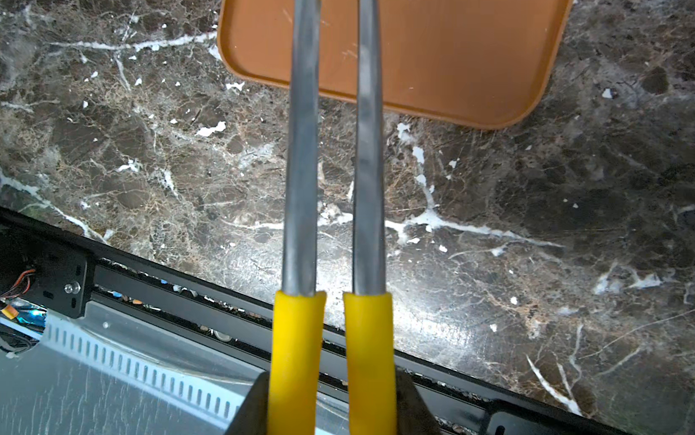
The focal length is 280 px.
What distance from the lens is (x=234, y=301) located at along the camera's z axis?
27.4 centimetres

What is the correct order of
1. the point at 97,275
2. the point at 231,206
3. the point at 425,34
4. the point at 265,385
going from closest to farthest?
the point at 265,385 < the point at 425,34 < the point at 231,206 < the point at 97,275

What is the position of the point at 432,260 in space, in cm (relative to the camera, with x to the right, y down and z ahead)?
(7.1, 3.4, 24.8)

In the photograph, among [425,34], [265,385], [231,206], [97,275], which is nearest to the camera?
[265,385]

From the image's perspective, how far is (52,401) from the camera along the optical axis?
1.003 feet

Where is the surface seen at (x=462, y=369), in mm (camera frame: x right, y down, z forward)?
(97, 121, 250)

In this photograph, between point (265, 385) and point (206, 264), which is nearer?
point (265, 385)

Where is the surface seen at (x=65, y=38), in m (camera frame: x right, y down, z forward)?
(-0.299, -0.176, 0.281)

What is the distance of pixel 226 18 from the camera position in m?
0.250

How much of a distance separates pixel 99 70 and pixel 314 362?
0.371 meters

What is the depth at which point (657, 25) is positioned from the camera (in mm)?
219

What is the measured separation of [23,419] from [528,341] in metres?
0.560

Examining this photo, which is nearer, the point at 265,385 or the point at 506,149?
the point at 265,385

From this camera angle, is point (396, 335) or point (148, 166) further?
point (148, 166)

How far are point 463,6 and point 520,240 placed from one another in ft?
0.584

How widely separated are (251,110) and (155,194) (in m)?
0.130

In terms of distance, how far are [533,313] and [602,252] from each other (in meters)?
0.066

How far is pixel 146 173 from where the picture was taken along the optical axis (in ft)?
0.913

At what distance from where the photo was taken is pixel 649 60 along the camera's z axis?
221 millimetres

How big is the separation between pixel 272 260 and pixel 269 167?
82mm

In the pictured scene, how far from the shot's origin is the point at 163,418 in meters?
0.287

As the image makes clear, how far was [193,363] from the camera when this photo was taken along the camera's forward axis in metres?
0.281

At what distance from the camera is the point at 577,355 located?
0.237 m
